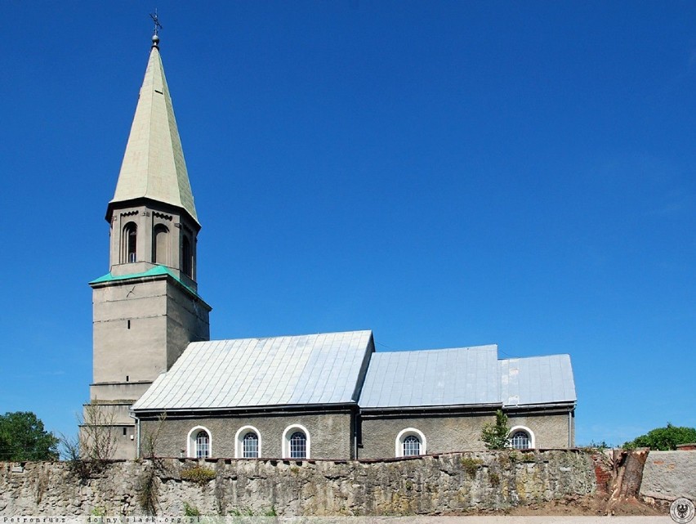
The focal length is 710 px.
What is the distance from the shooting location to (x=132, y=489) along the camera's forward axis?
17.9m

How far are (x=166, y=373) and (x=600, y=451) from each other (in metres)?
18.6

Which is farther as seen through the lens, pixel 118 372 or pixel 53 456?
pixel 118 372

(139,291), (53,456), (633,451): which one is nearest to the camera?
(633,451)

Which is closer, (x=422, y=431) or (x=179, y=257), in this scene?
(x=422, y=431)

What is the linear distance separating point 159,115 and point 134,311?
9635 millimetres

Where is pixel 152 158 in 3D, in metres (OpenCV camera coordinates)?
(-8.78, -4.66, 31.80)

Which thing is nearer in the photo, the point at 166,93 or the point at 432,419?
the point at 432,419

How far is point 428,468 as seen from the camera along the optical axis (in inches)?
637

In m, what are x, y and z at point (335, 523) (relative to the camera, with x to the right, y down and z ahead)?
(-0.28, 5.71, 15.48)

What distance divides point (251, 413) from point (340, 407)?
3.43m

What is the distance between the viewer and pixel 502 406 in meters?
25.0

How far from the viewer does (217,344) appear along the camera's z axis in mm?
30750

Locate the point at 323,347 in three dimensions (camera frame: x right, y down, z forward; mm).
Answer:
(-989, 3485, 29062)

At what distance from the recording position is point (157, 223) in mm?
30703

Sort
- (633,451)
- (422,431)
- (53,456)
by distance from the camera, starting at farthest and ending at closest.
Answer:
1. (422,431)
2. (53,456)
3. (633,451)

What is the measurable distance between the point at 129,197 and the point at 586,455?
2208 centimetres

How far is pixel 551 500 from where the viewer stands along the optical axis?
1547 cm

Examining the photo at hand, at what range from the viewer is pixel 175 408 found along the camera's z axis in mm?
26641

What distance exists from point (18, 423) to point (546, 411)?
57.9 metres

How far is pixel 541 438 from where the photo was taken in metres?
24.6

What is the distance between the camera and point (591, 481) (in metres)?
15.4

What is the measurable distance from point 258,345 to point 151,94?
1325 centimetres
